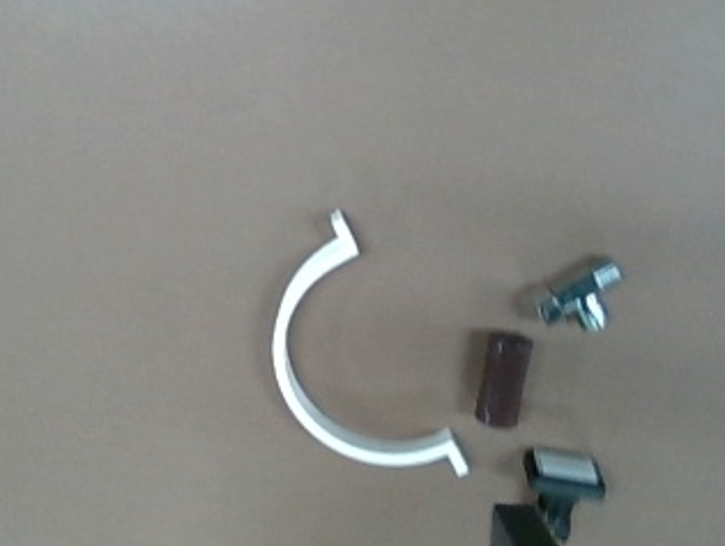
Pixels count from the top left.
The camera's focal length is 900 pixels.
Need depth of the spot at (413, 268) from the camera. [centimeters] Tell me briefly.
The spot at (413, 268) is at a depth of 62.0cm.
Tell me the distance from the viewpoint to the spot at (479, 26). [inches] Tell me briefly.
In this image, the depth of the spot at (479, 26) is roughly 22.8in.
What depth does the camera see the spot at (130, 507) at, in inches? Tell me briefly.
The distance from the camera to the spot at (130, 507) is 26.1in.
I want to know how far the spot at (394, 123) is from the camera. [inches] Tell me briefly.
Seen from the camera, the spot at (394, 123) lies at a depth of 23.4in.
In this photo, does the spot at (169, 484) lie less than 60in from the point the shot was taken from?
yes
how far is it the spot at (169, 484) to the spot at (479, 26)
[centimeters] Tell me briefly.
The segment joining the spot at (169, 484) and the spot at (479, 26) has a length of 39.2cm.
